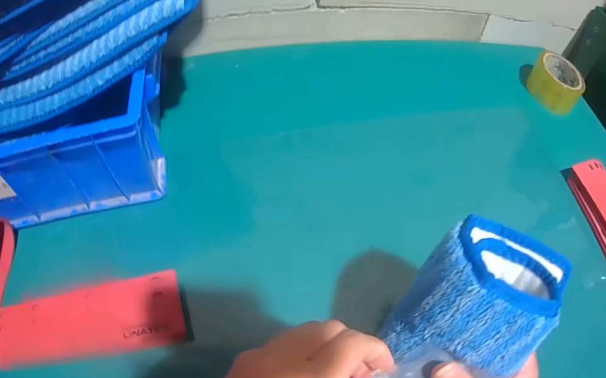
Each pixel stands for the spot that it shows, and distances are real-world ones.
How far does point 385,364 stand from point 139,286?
24.1cm

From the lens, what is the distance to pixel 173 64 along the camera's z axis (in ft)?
1.72

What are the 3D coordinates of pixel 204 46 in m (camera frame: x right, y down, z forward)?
(-0.148, -0.213, 0.539)

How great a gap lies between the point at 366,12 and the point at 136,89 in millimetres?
377

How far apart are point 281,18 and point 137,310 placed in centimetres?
43.1

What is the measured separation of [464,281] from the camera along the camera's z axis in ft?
0.59

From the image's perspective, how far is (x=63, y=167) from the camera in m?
0.33

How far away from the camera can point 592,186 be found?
41.3 centimetres

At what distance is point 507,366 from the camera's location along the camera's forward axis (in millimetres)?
180

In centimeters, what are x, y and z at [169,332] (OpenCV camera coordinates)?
(-11.9, 12.5, 31.0)

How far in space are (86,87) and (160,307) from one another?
0.755 ft

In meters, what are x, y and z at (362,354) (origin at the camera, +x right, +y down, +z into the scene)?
(0.030, 0.083, 0.182)

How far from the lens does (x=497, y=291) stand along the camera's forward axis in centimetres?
16.9

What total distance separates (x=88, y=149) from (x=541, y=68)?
623mm

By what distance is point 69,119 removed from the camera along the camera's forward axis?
394mm

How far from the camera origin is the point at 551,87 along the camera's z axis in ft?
1.63

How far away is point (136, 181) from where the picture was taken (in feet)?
1.25
